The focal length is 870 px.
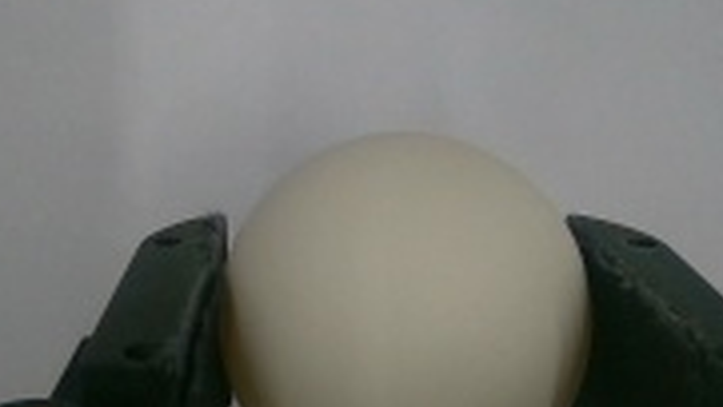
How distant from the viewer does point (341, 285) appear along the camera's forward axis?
7.4 centimetres

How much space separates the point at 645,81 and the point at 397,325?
89 mm

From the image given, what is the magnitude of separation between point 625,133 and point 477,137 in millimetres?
24

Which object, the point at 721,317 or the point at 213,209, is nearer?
the point at 721,317

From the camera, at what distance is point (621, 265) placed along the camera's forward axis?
0.086m

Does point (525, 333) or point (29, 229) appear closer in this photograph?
point (525, 333)

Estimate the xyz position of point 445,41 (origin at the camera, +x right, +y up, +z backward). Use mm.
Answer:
(13, 26, -143)

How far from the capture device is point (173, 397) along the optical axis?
0.068 meters

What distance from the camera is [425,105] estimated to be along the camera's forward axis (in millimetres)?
142

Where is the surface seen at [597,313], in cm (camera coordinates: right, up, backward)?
(2.3, -1.1, -8.7)

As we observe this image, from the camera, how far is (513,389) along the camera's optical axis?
7.5cm

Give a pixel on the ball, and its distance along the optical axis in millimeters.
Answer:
(401, 317), 73 millimeters

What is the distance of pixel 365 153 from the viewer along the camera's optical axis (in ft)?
0.283

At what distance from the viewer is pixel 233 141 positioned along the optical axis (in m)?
0.140

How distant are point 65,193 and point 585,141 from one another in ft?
0.277

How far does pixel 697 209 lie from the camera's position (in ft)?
0.468

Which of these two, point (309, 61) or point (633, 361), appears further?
point (309, 61)
